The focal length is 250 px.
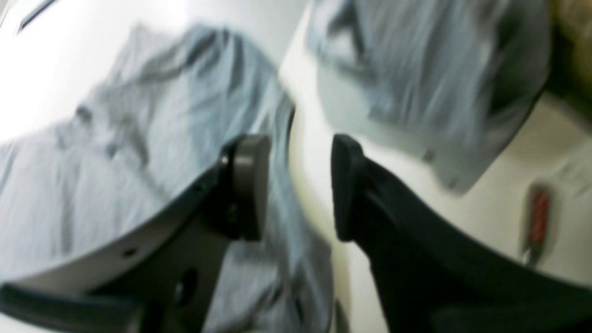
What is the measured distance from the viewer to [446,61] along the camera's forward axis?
0.573 feet

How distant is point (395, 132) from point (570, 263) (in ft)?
0.544

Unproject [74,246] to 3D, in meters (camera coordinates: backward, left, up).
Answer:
(-0.320, 0.284, -0.101)

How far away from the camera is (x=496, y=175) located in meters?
0.217

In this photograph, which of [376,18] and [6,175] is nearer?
[376,18]

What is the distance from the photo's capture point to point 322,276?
235 millimetres

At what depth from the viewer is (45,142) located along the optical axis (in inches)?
15.24

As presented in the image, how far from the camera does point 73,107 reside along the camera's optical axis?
0.388 meters

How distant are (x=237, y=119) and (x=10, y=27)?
0.605m

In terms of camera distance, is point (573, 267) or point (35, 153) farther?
point (35, 153)

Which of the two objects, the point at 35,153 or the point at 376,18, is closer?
the point at 376,18

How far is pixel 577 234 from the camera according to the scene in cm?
19.2

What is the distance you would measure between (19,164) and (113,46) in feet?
0.777

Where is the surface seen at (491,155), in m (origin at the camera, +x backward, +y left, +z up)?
(-0.221, -0.171, 0.010)

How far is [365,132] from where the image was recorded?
0.256 meters

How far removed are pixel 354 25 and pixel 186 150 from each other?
0.232 meters

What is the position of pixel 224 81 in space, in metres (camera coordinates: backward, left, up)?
(-0.321, 0.091, 0.109)

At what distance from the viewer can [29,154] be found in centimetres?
38.9

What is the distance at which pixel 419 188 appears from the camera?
0.230 meters

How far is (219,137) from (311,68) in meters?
0.135

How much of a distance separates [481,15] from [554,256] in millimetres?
188
